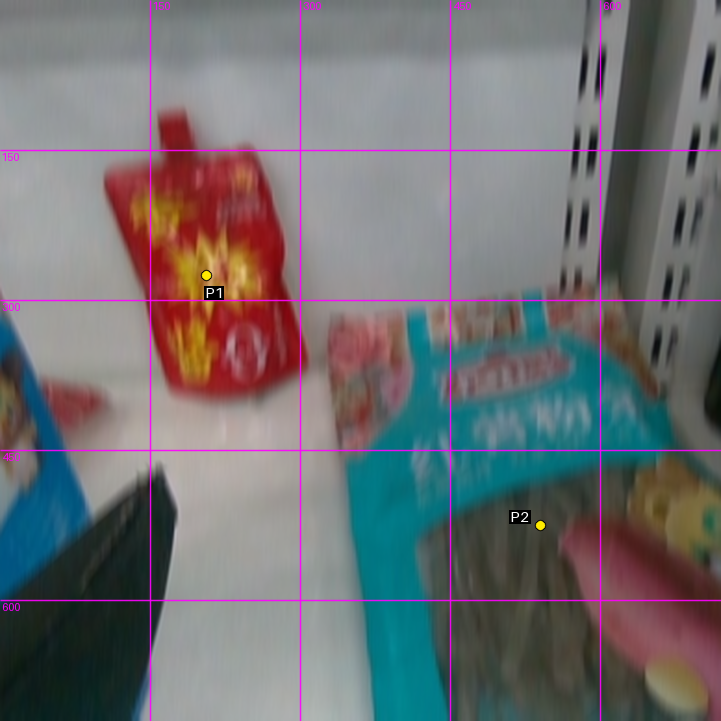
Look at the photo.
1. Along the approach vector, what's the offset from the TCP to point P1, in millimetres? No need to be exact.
336 millimeters
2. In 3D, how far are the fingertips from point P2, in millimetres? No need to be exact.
233 millimeters
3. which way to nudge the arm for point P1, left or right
left
